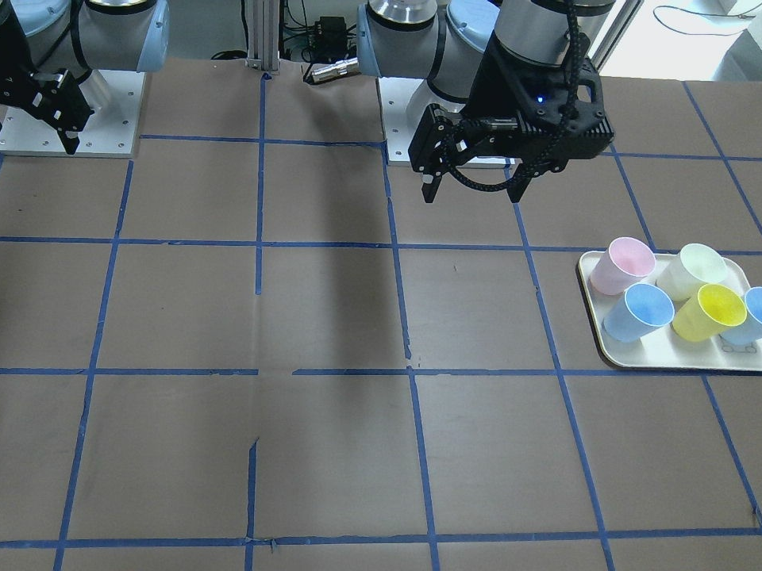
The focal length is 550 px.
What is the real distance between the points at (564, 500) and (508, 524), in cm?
9.2
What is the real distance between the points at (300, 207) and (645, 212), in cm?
65.3
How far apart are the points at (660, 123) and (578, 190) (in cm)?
29.4
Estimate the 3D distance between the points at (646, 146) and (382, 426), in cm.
83.3
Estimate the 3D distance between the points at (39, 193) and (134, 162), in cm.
17.8
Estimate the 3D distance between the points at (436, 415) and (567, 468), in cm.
19.6
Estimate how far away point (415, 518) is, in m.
0.760
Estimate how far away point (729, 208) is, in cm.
106.5
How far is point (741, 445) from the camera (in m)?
0.832
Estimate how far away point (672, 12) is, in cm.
272.3
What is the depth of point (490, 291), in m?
0.946
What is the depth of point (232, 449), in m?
0.793
